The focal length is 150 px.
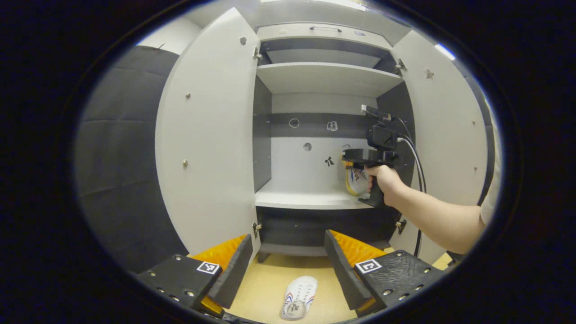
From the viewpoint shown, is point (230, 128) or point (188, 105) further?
point (230, 128)

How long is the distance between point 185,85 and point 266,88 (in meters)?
0.432

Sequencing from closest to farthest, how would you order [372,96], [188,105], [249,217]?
[188,105] → [249,217] → [372,96]

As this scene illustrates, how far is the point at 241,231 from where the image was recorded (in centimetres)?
29.4

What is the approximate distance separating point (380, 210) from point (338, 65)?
1.968ft

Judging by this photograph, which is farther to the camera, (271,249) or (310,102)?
(310,102)

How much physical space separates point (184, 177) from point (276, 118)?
49.1 centimetres

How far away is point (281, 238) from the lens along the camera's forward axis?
1.448ft

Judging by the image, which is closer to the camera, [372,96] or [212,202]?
[212,202]

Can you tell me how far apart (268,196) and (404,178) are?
43.4cm

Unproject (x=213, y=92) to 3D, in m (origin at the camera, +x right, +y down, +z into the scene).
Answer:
(-0.119, -0.129, 0.184)

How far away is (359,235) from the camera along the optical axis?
1.349 feet

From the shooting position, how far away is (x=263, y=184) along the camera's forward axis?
513 millimetres

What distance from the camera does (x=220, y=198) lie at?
22.4cm

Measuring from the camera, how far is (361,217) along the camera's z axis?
0.536m

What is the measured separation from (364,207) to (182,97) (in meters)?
0.450

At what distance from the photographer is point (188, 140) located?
15.1 cm

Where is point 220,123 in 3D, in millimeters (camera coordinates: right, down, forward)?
(-115, -77, 217)

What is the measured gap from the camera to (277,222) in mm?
548

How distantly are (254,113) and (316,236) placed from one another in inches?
20.00

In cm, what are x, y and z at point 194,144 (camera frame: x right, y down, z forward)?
(-12.5, -2.9, 16.2)

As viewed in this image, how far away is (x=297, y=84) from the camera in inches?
18.36

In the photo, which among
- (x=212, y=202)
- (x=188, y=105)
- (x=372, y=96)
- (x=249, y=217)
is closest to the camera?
(x=188, y=105)
